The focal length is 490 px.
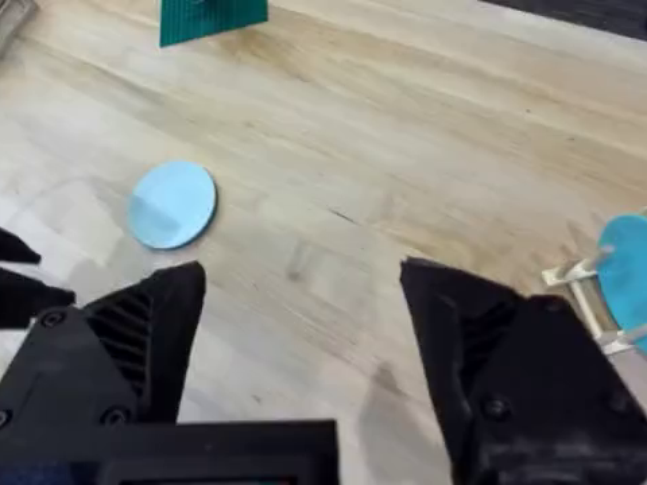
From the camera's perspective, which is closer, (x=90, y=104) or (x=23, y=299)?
(x=23, y=299)

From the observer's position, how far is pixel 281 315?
52.1cm

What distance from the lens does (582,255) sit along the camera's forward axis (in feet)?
1.574

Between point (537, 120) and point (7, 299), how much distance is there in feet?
1.707

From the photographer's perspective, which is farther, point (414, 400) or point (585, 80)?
point (585, 80)

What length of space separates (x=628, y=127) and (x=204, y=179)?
460 mm

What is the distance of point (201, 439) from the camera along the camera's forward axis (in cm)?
9.8

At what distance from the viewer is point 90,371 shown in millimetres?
119

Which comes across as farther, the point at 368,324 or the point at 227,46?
the point at 227,46

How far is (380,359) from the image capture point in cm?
48.6

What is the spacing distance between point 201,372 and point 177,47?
44.9 cm

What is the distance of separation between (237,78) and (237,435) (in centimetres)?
60.3

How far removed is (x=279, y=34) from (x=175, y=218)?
0.283m

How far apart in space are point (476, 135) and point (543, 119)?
70mm

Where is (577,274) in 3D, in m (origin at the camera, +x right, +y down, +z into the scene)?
(0.230, 0.029, 0.460)

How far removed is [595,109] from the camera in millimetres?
523

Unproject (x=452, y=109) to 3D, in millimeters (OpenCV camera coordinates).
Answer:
(144, -149, 558)

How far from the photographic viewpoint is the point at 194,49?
2.204 ft

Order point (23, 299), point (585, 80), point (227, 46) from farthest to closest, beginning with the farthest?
point (227, 46)
point (585, 80)
point (23, 299)

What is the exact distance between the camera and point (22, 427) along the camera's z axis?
0.104 meters

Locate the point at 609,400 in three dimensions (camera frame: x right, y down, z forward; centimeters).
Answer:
(6.1, 3.4, 10.9)

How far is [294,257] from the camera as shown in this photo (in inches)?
21.24

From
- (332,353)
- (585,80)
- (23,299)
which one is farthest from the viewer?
(585,80)
